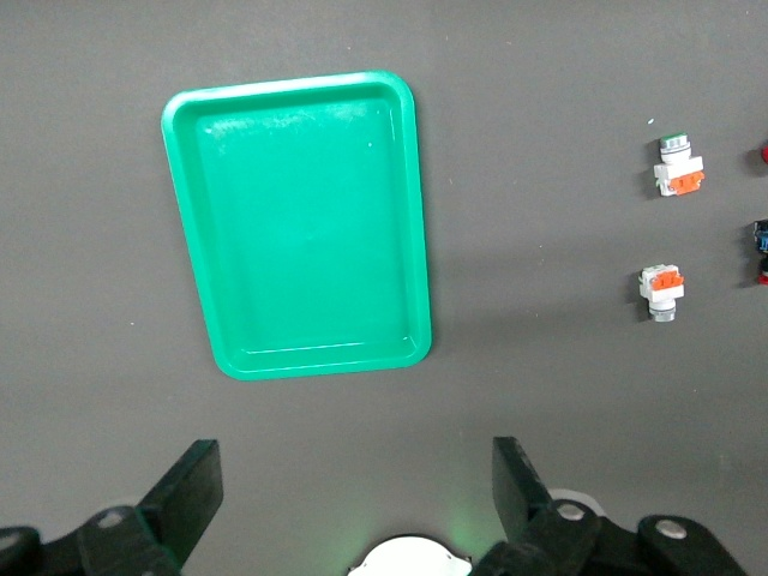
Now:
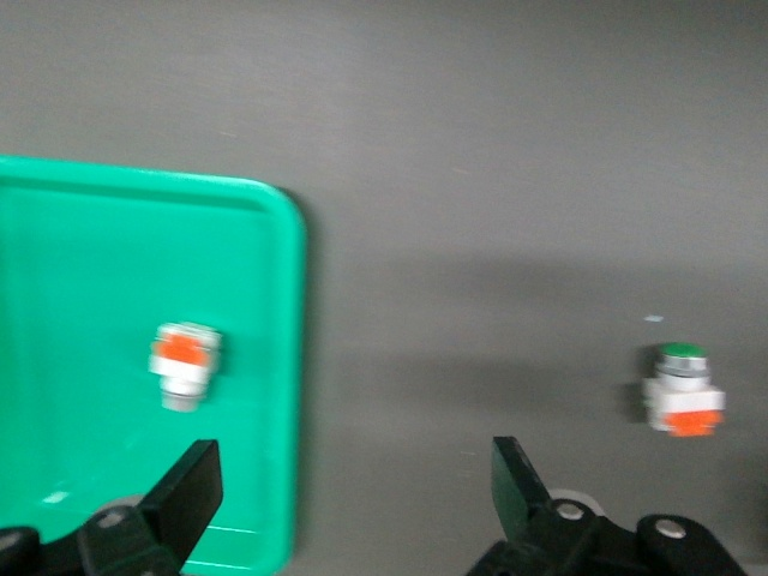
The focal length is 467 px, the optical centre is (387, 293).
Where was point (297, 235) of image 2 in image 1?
[410, 102]
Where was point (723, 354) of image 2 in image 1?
[700, 137]
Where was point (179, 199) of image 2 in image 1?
[322, 98]
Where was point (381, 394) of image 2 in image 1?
[474, 213]
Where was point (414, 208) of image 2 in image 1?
[479, 74]
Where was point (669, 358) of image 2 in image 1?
[664, 143]
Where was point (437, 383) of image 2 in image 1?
[511, 197]
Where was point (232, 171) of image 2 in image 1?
[353, 72]
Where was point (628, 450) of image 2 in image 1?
[647, 221]
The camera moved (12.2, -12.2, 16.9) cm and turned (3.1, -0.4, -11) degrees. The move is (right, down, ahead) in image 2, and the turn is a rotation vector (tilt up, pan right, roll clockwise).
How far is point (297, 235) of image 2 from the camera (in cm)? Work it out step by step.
Same point in image 1: (410, 102)
Lens distortion: small
Corrected for the turn = (410, 102) rotated by (-3.1, 0.4, 11) degrees = (446, 139)
Parallax in x = 446 - 297 = 149 px
Pixels from centre = 446 - 387 = 59 px
Depth = (focal length * move right - pixels from centre * move ahead) / parallax = (467 * 12.2 - 59 * 16.9) / 149 = (5697.4 - 997.1) / 149 = 4700.3 / 149 = 31.5 cm
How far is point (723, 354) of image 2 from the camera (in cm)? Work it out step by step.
Same point in image 1: (700, 137)
Lens distortion: small
Corrected for the turn = (700, 137) rotated by (-3.1, 0.4, 11) degrees = (722, 226)
Parallax in y = 226 - 354 = -128 px
Pixels from centre = 226 - 293 = -67 px
Depth = (focal length * move down - pixels from centre * move ahead) / parallax = (467 * (-12.2) - (-67) * 16.9) / (-128) = (-5697.4 - (-1132.3)) / (-128) = -4565.1 / (-128) = 35.7 cm
